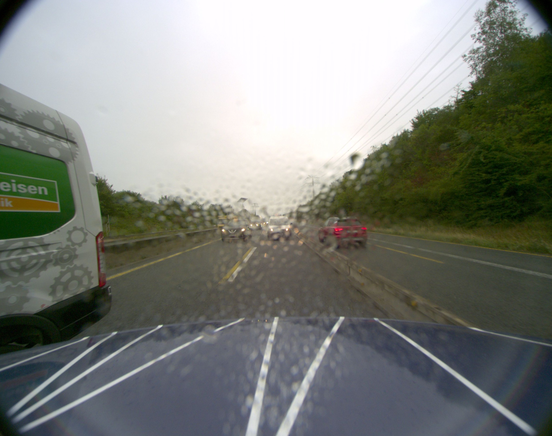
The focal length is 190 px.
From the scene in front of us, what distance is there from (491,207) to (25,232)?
57.4 ft

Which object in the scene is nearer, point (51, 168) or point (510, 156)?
point (51, 168)

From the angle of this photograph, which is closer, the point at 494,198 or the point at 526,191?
the point at 526,191

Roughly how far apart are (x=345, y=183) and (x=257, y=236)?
126 feet

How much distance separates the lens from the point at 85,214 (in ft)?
6.90

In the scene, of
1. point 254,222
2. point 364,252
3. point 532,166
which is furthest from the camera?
point 254,222

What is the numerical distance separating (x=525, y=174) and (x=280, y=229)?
14844 millimetres

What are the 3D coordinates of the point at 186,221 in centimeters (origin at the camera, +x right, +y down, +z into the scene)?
(-2728, 28, 5852)

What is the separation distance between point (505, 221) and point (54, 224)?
55.7 feet

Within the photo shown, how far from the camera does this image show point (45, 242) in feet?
5.71

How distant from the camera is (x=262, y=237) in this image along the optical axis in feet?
57.6

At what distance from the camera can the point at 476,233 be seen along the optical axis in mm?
11630

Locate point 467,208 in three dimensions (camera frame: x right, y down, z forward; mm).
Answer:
(12618, -765, 12823)

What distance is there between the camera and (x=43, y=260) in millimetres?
1705

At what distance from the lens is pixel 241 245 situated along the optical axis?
1285 centimetres

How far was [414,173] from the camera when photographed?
78.6 ft

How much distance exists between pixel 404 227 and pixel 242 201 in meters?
33.5

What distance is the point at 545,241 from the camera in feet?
28.4

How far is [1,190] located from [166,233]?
45.7 m

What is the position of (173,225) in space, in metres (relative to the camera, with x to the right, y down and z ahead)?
(-28.68, 1.50, 53.62)

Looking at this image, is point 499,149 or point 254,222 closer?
point 499,149

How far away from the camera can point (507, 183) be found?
1103 cm

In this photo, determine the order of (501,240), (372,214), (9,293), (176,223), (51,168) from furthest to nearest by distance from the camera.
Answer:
(176,223), (372,214), (501,240), (51,168), (9,293)
